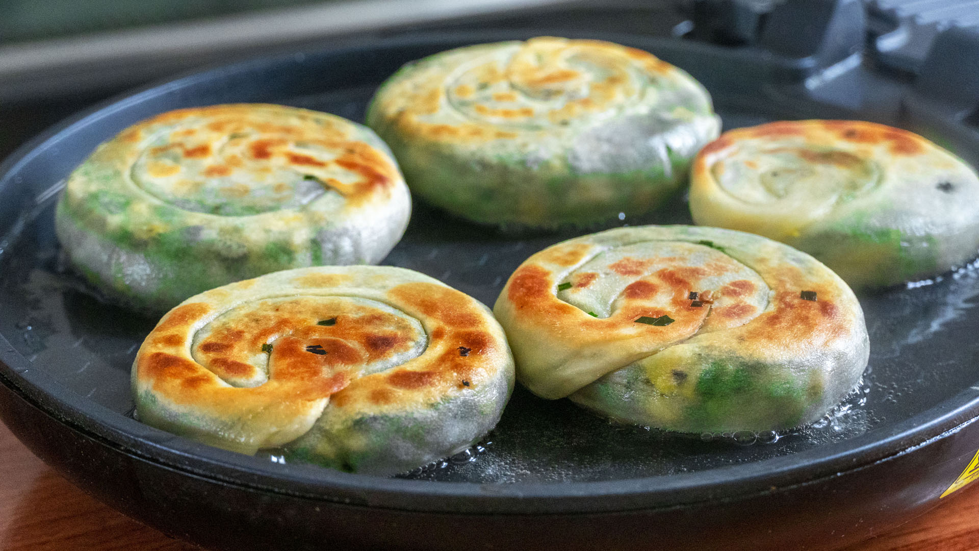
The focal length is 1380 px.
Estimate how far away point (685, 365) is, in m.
0.361
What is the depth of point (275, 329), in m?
0.369
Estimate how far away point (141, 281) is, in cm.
42.3
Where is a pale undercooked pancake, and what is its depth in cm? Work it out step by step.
Location: (329, 367)
Endpoints: (132, 367), (511, 370)
Size in the image = √((511 - 132)² + (370 - 367)²) = 379 px
Physical size ≈ 9.8 cm
Distance from the camera = focal length × physical size / size in the image = 1380 × 9.8 / 379 = 35.7 cm
